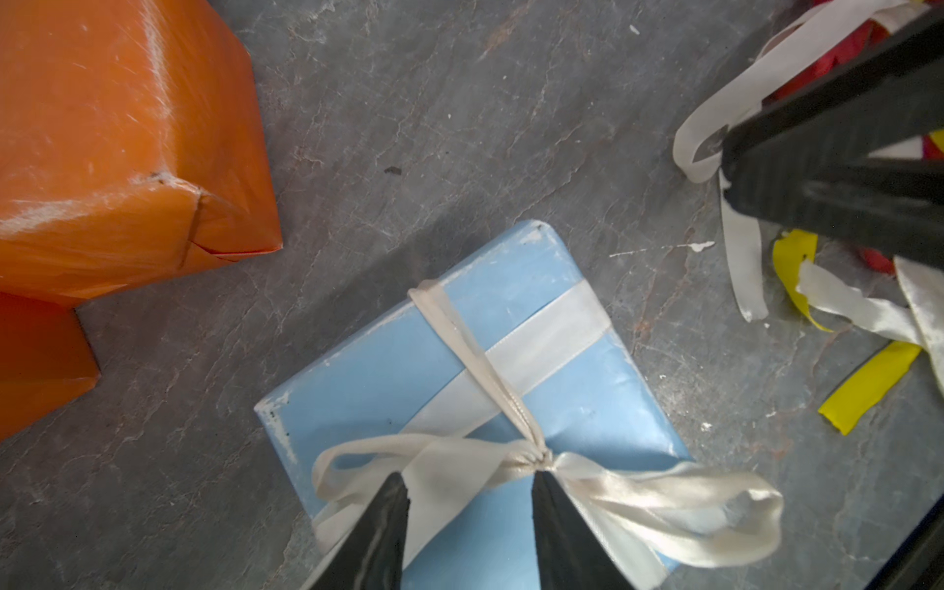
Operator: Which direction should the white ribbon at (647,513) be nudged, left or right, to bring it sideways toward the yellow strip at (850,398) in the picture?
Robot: right
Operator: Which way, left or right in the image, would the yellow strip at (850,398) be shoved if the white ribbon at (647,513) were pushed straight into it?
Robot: right
